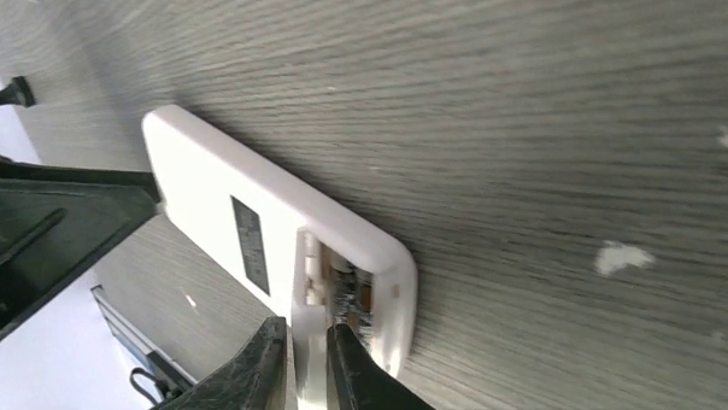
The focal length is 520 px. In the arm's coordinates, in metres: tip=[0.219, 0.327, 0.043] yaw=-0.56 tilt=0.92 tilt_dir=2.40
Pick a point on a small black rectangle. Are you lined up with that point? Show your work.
Small black rectangle: pixel (247, 220)
Where the gripper would land, going straight down: (378, 287)
Error right in the image ≈ -0.043 m
Error up in the image ≈ 0.010 m
Image right, in the arm's axes = (cos(yaw), sin(yaw)) = (cos(-0.56), sin(-0.56)) = (0.847, -0.531)
Image up, in the arm's axes = (-sin(yaw), cos(yaw)) = (0.531, 0.847)
Move = error right × image right + error up × image up = -0.043 × (0.847, -0.531) + 0.010 × (0.531, 0.847) = (-0.031, 0.031) m
Target = tip + move = (0.219, 0.327) + (-0.031, 0.031) = (0.188, 0.358) m
Length of the move = √((-0.031)² + 0.031²) = 0.044 m
Lined up (within 0.02 m)? 0.044 ≥ 0.02, so no
